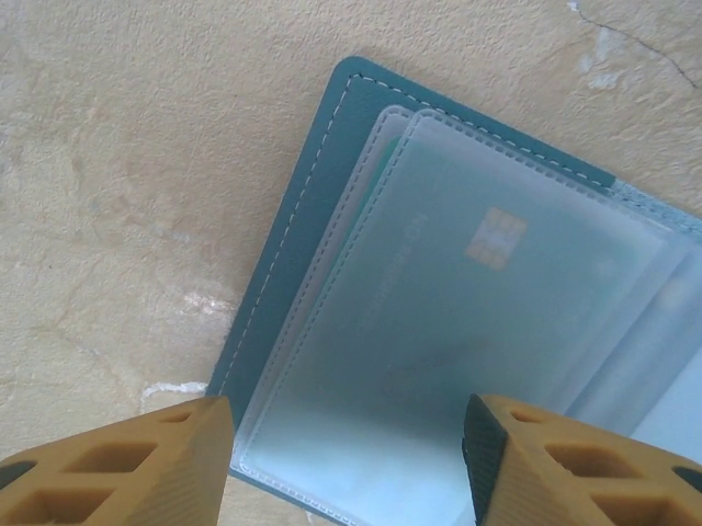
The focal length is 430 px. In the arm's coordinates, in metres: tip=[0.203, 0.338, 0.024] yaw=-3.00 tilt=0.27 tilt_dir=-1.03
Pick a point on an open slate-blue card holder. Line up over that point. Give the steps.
Open slate-blue card holder: at (314, 208)
Spot straight below the gripper: (356, 390)
Gap right in the picture ≈ -0.010 m
Gap up in the picture ≈ 0.045 m
Picture right, in the arm's axes = (cos(yaw), sin(yaw)) = (cos(-3.00), sin(-3.00)) = (-0.990, -0.141)
Picture up, in the arm's axes = (-sin(yaw), cos(yaw)) = (0.141, -0.990)
Move = gap right · picture right + gap up · picture up = -0.010 · (-0.990, -0.141) + 0.045 · (0.141, -0.990) = (0.016, -0.043) m
Goal = tip + move = (0.203, 0.338) + (0.016, -0.043) = (0.219, 0.295) m
Length of the move = √(0.016² + (-0.043)²) = 0.046 m
Lined up before moving (within 0.02 m)? 0.046 ≥ 0.02, so no
